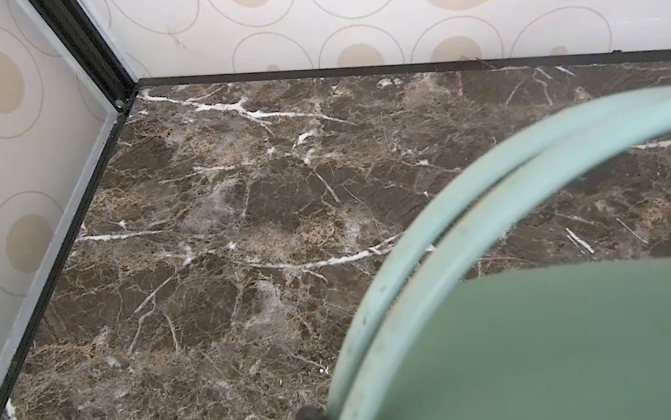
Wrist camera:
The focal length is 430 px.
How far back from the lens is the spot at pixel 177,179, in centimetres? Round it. 46
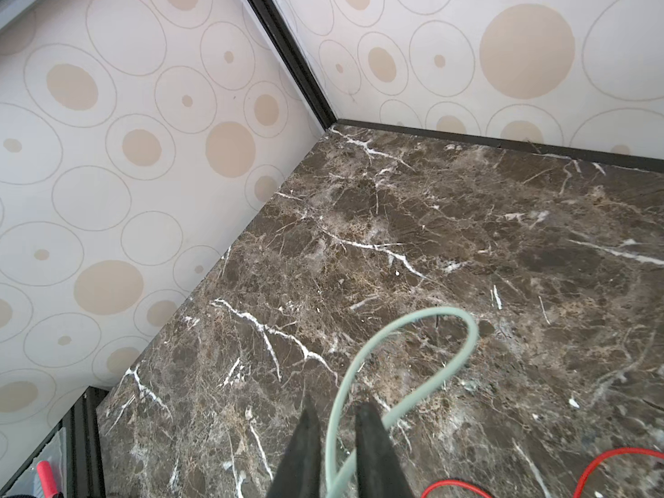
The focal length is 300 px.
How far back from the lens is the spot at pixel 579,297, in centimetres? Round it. 28
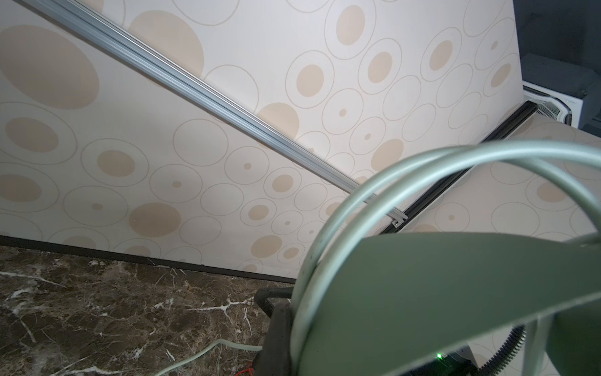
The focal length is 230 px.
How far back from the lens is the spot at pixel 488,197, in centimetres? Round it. 75
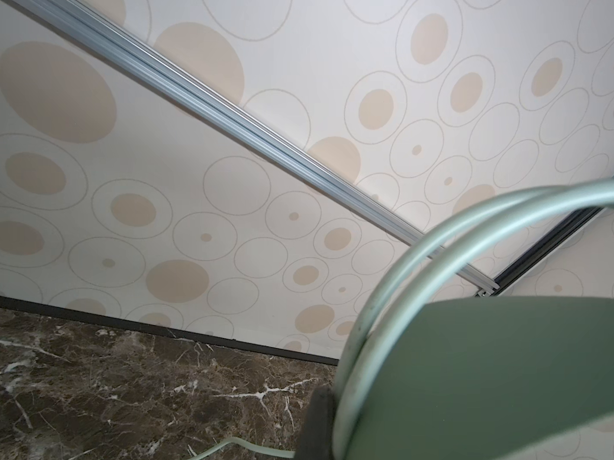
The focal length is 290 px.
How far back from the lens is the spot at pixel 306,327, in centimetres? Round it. 76
